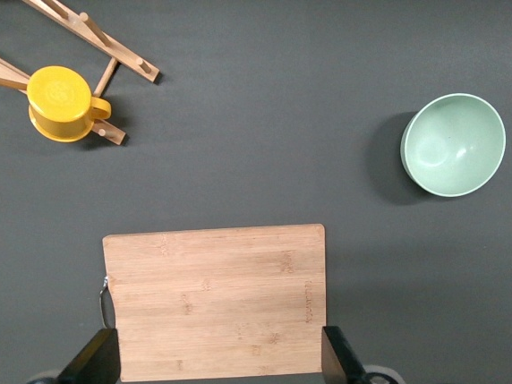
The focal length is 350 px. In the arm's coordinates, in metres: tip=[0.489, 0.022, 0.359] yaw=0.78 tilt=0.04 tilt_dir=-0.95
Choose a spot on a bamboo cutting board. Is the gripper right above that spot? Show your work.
Bamboo cutting board: pixel (227, 302)
Spot straight below the gripper: (238, 228)
Gap right in the image ~ -0.018 m
Gap up in the image ~ -0.114 m
Image right, in the arm's axes = (cos(yaw), sin(yaw)) = (cos(0.78), sin(0.78)) = (0.711, 0.703)
Image up, in the arm's axes = (-sin(yaw), cos(yaw)) = (-0.703, 0.711)
Move = gap right * image right + gap up * image up = -0.018 * (0.711, 0.703) + (-0.114) * (-0.703, 0.711) = (0.067, -0.094) m
New position = tip + move = (0.489, 0.022) + (0.067, -0.094) = (0.556, -0.072) m
Length of the move = sqrt(0.067**2 + (-0.094)**2) = 0.115 m
Lined up (within 0.02 m)? 0.115 >= 0.02, so no
